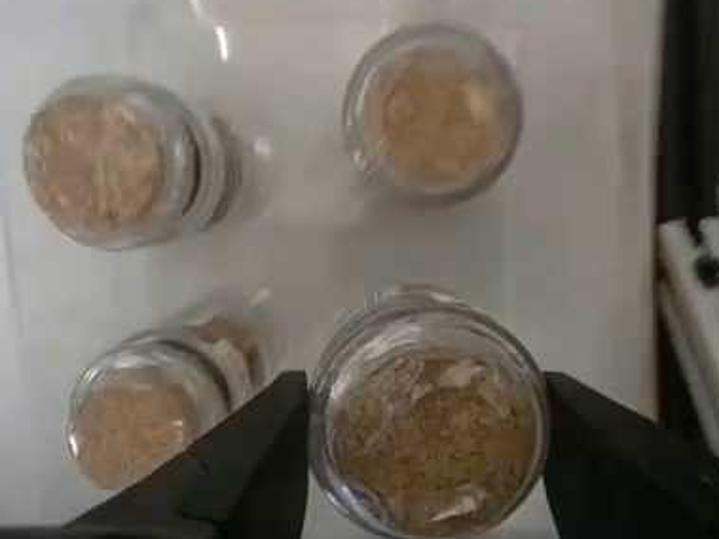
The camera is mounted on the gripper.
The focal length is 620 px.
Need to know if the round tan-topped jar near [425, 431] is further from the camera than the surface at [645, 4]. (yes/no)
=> No.
